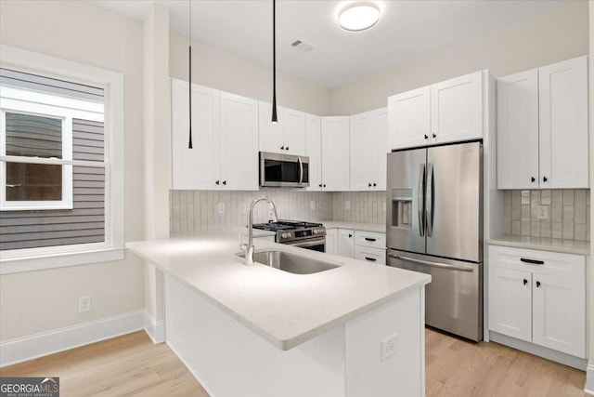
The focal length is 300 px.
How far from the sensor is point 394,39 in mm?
3199

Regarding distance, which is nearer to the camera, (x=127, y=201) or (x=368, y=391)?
(x=368, y=391)

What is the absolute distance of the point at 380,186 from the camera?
3730mm

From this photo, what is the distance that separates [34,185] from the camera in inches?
96.7

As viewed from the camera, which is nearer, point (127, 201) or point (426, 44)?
point (127, 201)

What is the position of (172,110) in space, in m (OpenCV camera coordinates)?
(-1.15, -0.81, 2.76)

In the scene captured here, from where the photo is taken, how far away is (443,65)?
11.4 feet

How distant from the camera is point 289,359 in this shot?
4.33ft

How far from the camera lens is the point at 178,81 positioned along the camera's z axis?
109 inches

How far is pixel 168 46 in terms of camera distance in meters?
2.78

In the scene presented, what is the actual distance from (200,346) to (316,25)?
2977mm

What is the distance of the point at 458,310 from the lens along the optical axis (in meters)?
2.70

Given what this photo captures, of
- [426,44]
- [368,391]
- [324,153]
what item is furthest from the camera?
[324,153]

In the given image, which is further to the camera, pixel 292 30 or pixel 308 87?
pixel 308 87

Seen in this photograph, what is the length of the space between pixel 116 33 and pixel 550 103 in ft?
12.5

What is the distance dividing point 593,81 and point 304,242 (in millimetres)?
2591

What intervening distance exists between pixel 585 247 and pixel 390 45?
2584mm

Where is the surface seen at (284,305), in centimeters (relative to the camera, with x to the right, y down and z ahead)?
(-4, 38, 106)

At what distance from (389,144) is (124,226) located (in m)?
2.82

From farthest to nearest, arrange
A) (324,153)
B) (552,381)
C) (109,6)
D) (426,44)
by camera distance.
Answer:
1. (324,153)
2. (426,44)
3. (109,6)
4. (552,381)

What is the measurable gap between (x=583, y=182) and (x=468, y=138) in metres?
0.89

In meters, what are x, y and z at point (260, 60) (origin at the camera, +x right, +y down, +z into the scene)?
(-0.46, -1.72, 3.77)

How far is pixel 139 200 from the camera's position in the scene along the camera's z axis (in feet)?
9.41
